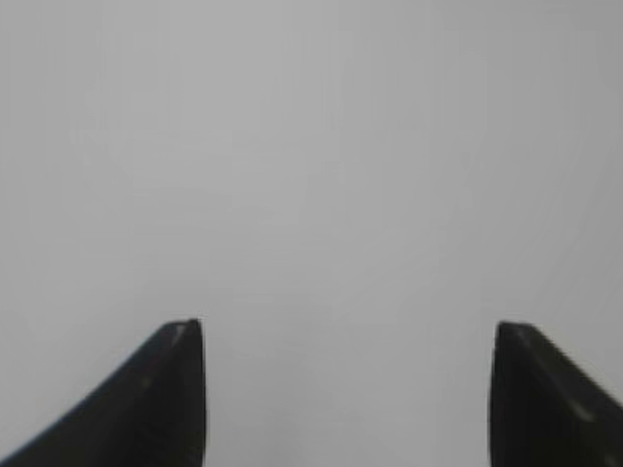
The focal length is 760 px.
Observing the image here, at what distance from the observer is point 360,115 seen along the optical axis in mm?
546

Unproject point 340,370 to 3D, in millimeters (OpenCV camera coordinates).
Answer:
(16, 72, 408)

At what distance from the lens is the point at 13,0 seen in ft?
1.982

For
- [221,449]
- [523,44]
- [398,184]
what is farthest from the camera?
[523,44]

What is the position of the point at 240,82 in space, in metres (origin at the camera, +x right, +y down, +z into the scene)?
(-0.053, -0.112, 0.559)

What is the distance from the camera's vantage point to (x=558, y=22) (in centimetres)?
64.9

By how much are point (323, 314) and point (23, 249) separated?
175mm

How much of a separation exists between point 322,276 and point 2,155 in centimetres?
22.1

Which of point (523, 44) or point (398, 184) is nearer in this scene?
point (398, 184)

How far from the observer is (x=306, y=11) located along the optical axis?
2.061ft

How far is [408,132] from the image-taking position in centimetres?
53.7

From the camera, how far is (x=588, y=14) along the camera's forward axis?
0.660 metres

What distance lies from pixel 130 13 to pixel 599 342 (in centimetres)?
42.6

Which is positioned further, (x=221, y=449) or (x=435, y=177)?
(x=435, y=177)

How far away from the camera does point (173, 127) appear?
0.521 meters

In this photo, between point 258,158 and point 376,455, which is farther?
point 258,158

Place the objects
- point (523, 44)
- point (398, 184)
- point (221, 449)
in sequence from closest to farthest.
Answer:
point (221, 449) < point (398, 184) < point (523, 44)

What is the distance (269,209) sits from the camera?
0.479 metres

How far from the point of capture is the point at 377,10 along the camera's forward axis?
2.095ft

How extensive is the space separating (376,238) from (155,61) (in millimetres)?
228

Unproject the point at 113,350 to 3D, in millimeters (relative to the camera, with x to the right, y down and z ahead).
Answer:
(-103, 60, 405)

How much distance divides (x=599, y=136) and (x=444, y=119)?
11.4cm

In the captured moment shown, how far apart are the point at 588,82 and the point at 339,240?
27.0 centimetres
